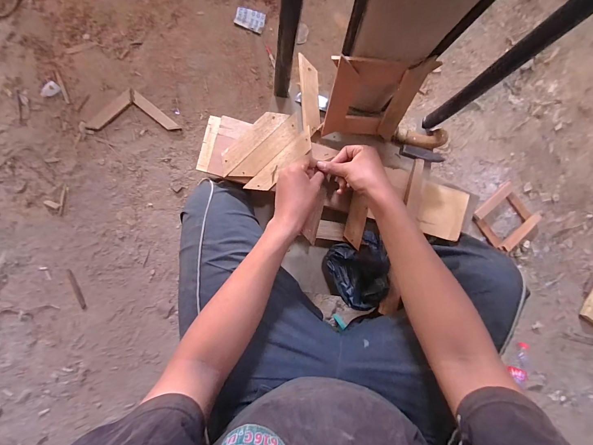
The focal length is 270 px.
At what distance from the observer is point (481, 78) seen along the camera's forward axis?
1.480 feet

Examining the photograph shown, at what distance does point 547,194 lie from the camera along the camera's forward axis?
1.133 m

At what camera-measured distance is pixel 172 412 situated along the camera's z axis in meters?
0.276

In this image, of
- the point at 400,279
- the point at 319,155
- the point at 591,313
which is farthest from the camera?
the point at 591,313

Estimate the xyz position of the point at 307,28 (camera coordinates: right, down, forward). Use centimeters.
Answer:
(4.2, -73.1, 100.6)

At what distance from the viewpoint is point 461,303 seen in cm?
35.8

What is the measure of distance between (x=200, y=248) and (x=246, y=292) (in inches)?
4.61

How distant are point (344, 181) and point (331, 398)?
0.320m

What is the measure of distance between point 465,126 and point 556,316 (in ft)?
2.865

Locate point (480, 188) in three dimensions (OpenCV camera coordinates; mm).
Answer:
(766, -140, 1111)

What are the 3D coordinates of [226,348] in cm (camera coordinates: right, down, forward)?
(-9.7, 17.6, 37.2)

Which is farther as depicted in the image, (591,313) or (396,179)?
(591,313)

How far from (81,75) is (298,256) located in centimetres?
96.8

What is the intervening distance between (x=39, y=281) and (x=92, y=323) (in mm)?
211

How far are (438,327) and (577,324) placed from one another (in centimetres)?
126.3

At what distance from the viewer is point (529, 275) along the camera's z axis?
1.116m

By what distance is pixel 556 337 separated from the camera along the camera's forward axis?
3.625 ft

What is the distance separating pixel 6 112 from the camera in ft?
2.766

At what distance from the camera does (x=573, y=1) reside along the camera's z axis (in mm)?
322

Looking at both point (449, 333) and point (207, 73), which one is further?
point (207, 73)

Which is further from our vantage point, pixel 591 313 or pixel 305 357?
pixel 591 313

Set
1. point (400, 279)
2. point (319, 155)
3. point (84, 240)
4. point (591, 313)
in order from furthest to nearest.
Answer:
point (591, 313) > point (84, 240) > point (319, 155) > point (400, 279)

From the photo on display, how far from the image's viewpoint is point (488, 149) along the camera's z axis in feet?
3.643
